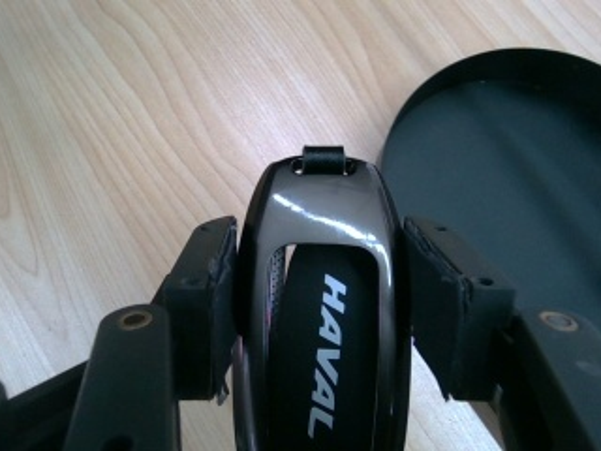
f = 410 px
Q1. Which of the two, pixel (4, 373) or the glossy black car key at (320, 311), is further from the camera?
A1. Pixel (4, 373).

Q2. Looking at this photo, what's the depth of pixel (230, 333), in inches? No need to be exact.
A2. 3 inches.

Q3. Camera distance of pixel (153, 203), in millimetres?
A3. 228 millimetres.

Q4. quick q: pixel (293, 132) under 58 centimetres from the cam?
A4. Yes.

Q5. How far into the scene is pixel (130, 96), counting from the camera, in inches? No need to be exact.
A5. 10 inches.

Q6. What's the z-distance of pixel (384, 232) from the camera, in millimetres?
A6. 87 millimetres.

